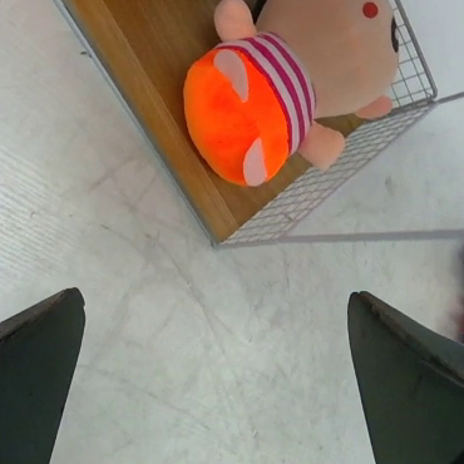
<question>Is the gripper's left side, from the camera's view, the side facing the peach-skinned stuffed toy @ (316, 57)?
[A] yes [B] no</question>
<answer>B</answer>
<question>Which side of the gripper, right or left, faces toward the peach-skinned stuffed toy in the camera image?
[A] left [B] right</question>
<answer>B</answer>
